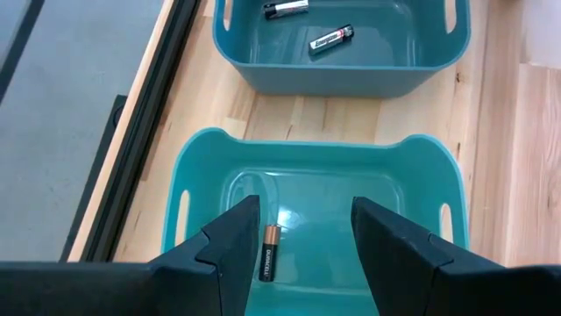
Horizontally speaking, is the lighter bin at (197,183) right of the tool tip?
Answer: no
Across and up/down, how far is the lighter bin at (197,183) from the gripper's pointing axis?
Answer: Shift 8 centimetres left and 4 centimetres down.
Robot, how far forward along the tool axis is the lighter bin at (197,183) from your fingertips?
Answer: Around 12 centimetres forward.
